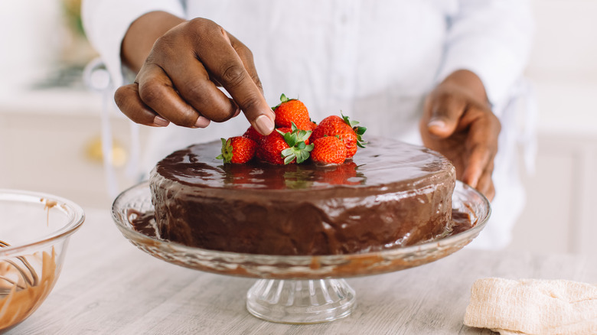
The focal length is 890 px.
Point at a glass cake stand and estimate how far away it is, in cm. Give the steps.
Location: (298, 273)
Endpoints: (118, 227), (476, 236)
Apparent size = sqrt((476 - 118)**2 + (236 - 227)**2) = 358 px
Real size ~ 26.1 cm
Distance from the camera = focal length * real size / apparent size = 890 * 26.1 / 358 = 64.9 cm
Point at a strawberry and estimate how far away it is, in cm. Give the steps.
Location: (341, 131)
Endpoints: (318, 125), (364, 143)
Apparent size = sqrt((364 - 318)**2 + (143 - 125)**2) = 49 px
Real size ~ 4.1 cm
Distance from the camera = focal length * real size / apparent size = 890 * 4.1 / 49 = 74.5 cm
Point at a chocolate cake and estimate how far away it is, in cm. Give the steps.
Location: (304, 200)
Endpoints: (154, 205), (451, 198)
Apparent size = sqrt((451 - 154)**2 + (205 - 198)**2) = 297 px
Real size ~ 22.3 cm
Distance from the camera = focal length * real size / apparent size = 890 * 22.3 / 297 = 66.8 cm
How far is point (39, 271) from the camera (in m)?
0.653
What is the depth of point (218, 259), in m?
0.607
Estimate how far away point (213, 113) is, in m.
0.670
